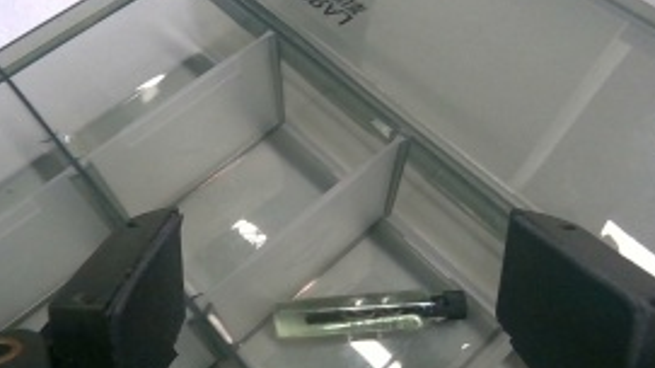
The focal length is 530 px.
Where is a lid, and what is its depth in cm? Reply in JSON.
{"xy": [619, 136], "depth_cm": 17.4}
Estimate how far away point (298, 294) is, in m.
0.15
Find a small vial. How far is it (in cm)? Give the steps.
Position in the image: (407, 311)
Edges: (274, 321), (464, 306)
Size in pixels = √((464 − 274)² + (321 − 306)²) = 191 px
Real size ≈ 5.2 cm
Distance = focal length × real size / size in pixels = 530 × 5.2 / 191 = 14.4 cm
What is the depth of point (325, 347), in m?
0.14
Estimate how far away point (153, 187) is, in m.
0.15
